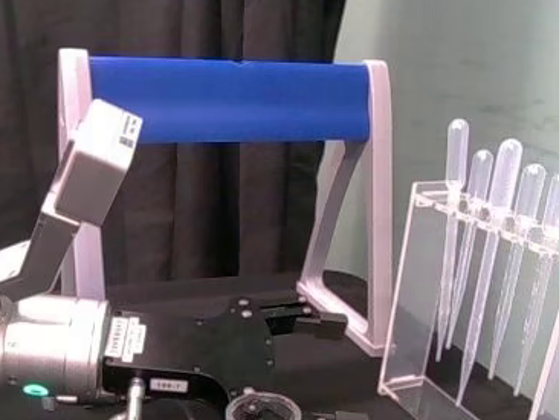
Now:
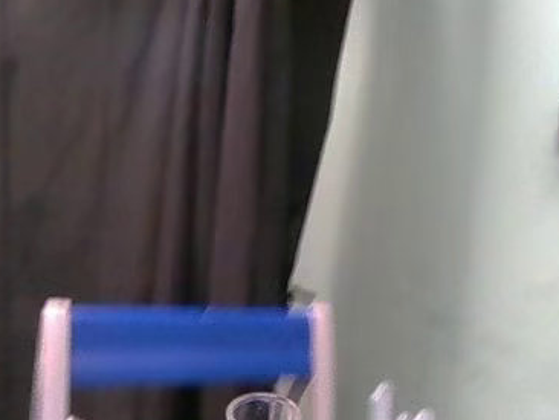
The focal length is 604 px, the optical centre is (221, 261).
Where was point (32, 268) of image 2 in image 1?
[47, 88]
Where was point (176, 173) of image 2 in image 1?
out of view
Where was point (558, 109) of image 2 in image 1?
out of view
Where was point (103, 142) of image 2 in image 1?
out of view
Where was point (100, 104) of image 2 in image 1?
out of view
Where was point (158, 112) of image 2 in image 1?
out of view
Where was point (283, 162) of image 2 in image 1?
out of view
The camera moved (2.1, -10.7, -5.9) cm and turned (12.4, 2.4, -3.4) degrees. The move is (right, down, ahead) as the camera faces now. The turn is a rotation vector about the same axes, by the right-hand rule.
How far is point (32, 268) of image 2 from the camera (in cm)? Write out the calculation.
Match in image 1: (47, 88)
Lens distortion: small
With the camera's turn undone = (47, 88) rotated by (-12.4, -2.4, 3.4) degrees = (33, 212)
Disparity in y = 212 - 268 = -56 px
Pixels from centre = 212 - 261 = -49 px
Depth = (focal length * move down - pixels from centre * move ahead) / disparity = (604 * (-10.7) - (-49) * (-5.9)) / (-56) = (-6462.8 - 289.1) / (-56) = -6751.9 / (-56) = 120.6 cm
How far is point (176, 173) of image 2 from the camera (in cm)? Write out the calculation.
Match in image 1: out of view, so can't triangulate
Estimated depth ~ 108.8 cm
